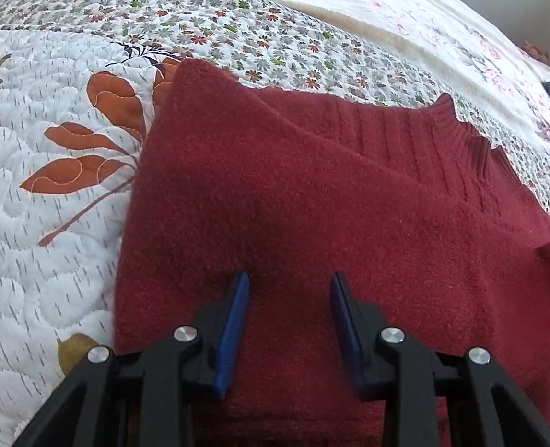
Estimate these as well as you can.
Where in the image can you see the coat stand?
I can't answer that: there isn't a coat stand in the photo.
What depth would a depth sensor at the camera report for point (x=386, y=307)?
5.1 in
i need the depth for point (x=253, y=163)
5.2 in
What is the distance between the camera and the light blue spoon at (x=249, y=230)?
I don't see a light blue spoon.
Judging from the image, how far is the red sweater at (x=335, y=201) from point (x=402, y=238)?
1.7 in
